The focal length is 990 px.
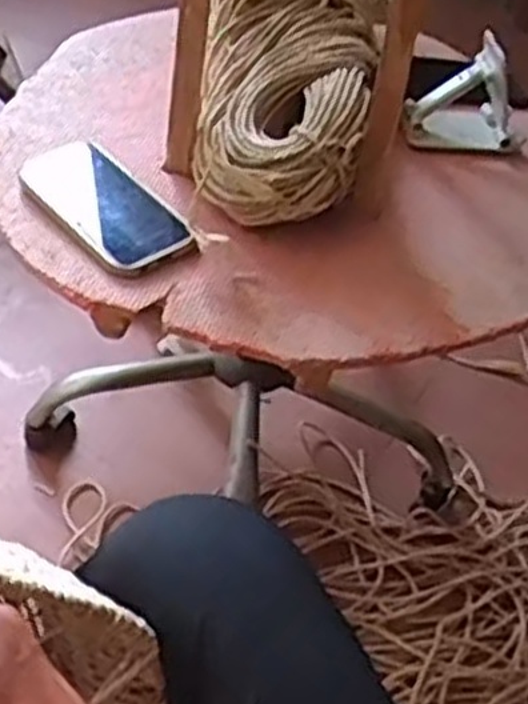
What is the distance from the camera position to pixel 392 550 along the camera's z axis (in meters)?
1.083

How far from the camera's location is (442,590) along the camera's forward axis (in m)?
1.057

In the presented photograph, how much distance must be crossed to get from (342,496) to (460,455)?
166 mm

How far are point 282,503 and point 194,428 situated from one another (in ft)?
0.424

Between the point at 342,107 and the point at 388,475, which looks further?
the point at 388,475

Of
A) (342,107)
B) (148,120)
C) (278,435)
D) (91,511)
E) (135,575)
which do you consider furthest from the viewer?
(278,435)

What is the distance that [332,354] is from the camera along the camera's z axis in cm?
72.7

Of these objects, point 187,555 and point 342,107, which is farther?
point 342,107

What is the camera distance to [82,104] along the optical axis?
2.976 feet

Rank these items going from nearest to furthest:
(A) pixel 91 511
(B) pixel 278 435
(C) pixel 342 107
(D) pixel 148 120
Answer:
1. (C) pixel 342 107
2. (D) pixel 148 120
3. (A) pixel 91 511
4. (B) pixel 278 435

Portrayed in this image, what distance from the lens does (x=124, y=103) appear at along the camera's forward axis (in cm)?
91.4

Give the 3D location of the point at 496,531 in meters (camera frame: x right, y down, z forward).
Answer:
(0.250, 0.191, 1.116)

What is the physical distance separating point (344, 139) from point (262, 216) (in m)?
0.090

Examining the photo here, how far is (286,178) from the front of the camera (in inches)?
29.93

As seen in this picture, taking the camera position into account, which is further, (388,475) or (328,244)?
(388,475)

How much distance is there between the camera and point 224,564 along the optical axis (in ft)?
1.633

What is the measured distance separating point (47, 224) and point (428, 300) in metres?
0.311

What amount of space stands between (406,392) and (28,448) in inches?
18.69

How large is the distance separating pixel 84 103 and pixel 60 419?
37.8 centimetres

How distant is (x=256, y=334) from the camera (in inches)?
28.69

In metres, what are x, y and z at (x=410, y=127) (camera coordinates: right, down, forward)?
(0.135, -0.207, 0.910)

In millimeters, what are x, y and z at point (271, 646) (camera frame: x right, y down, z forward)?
(3, 136, 480)

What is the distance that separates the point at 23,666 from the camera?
32.6cm
